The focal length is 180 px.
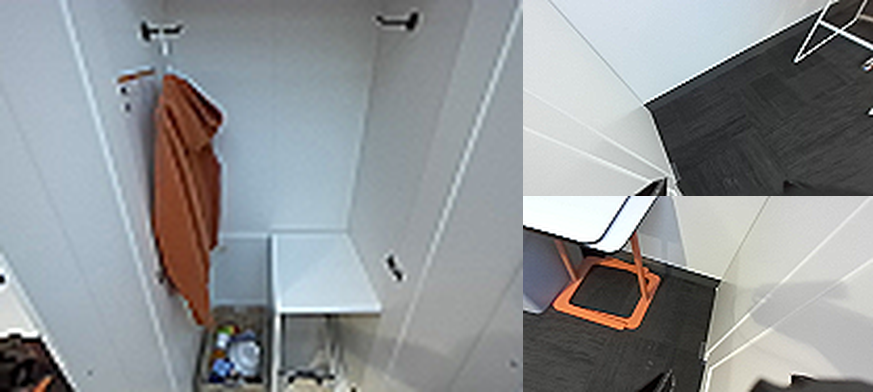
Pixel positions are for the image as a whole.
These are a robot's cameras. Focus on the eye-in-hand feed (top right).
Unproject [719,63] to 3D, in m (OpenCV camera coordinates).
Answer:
(0.191, -0.256, 1.295)

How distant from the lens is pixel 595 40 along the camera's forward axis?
844 millimetres

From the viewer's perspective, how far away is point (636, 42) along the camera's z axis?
0.935 meters

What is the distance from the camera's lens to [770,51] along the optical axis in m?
1.339

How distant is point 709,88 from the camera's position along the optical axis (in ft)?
4.239

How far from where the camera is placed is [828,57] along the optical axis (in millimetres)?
1188

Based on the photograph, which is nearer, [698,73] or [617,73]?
[617,73]

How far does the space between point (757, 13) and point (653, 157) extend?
1.050 m

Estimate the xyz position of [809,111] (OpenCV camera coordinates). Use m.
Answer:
(0.660, 0.068, 1.026)

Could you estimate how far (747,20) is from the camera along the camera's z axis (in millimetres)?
1132

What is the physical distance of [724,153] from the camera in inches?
40.17

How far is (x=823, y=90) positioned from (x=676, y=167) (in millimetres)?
980

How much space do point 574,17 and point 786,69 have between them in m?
1.220

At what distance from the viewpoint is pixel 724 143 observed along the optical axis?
1.054 metres

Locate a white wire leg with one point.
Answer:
(830, 32)

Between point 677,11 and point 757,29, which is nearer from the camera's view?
point 677,11

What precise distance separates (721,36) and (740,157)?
0.732m
